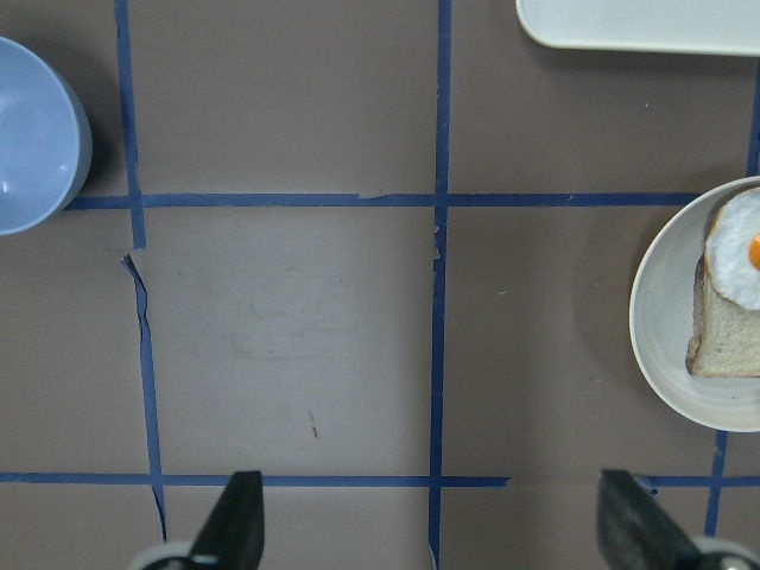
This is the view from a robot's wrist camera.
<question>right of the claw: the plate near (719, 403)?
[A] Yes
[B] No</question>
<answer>[A] Yes</answer>
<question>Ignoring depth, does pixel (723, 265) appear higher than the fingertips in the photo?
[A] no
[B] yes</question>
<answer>[B] yes</answer>
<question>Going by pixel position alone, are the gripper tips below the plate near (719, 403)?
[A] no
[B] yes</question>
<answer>[B] yes</answer>
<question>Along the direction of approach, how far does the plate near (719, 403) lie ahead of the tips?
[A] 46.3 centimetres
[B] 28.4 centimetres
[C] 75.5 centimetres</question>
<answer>[B] 28.4 centimetres</answer>
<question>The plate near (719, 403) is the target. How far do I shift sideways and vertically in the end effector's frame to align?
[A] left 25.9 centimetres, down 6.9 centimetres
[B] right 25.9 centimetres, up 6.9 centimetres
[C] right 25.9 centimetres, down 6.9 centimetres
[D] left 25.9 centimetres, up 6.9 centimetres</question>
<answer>[C] right 25.9 centimetres, down 6.9 centimetres</answer>
